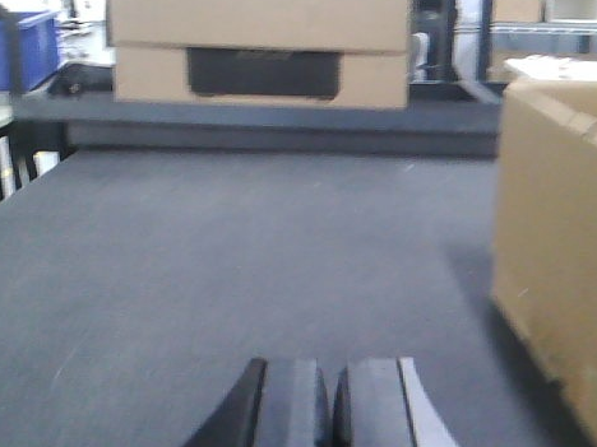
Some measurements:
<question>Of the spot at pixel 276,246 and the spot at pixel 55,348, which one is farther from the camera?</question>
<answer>The spot at pixel 276,246</answer>
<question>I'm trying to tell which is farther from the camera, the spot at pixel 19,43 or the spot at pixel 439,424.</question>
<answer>The spot at pixel 19,43</answer>
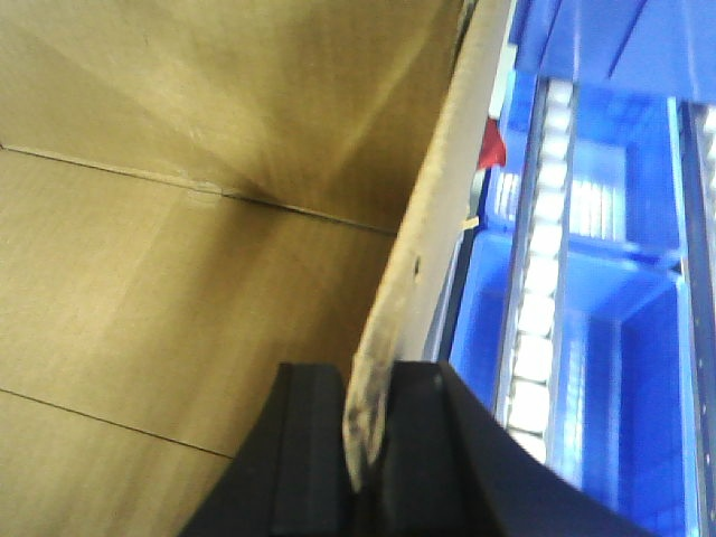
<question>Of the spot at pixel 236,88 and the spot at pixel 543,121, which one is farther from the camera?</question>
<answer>The spot at pixel 543,121</answer>
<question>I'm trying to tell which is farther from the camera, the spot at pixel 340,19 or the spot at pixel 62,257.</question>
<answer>The spot at pixel 62,257</answer>
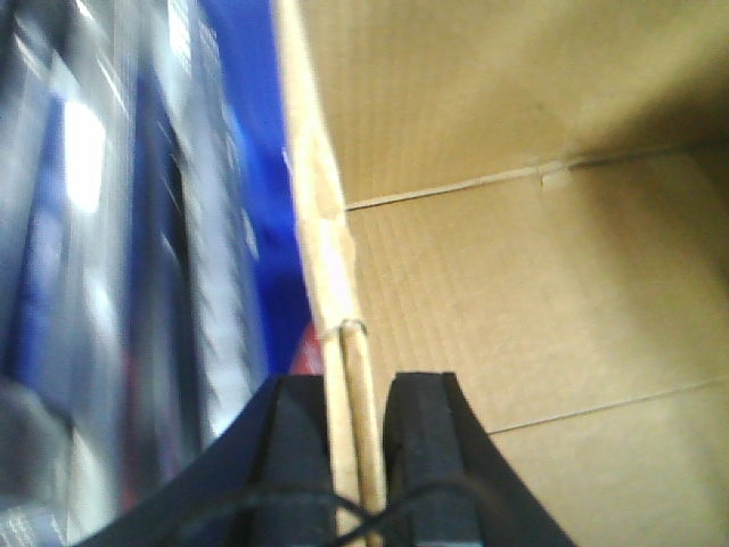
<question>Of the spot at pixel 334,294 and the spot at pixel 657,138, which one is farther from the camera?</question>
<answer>The spot at pixel 657,138</answer>
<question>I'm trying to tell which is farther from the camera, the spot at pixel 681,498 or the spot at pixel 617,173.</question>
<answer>The spot at pixel 617,173</answer>
